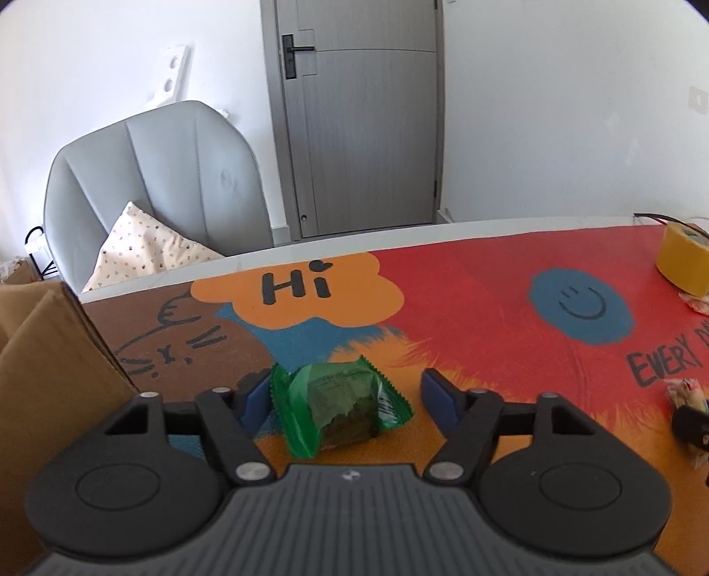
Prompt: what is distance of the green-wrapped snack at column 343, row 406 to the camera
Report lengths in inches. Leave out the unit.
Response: 4.6

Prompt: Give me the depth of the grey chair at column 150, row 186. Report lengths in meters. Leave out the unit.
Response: 0.564

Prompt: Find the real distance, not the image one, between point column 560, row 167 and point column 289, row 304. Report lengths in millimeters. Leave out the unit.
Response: 964

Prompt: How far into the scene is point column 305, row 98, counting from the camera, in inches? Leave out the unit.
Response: 52.3

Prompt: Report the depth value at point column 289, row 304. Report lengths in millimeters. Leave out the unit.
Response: 220

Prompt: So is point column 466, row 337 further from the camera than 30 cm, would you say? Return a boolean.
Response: False

